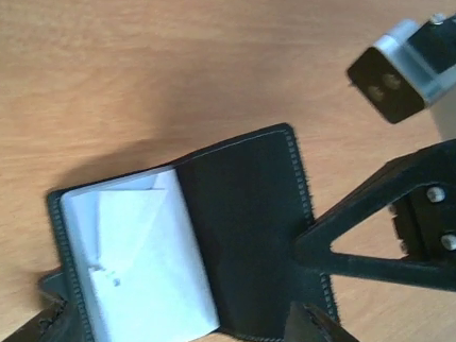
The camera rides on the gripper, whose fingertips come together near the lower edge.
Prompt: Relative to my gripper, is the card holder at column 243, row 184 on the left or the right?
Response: right

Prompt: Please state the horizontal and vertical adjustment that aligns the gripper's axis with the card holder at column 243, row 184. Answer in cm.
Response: 2.9 right, then 2.1 down

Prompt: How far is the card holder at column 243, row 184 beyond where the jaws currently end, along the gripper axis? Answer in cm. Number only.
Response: 11.4

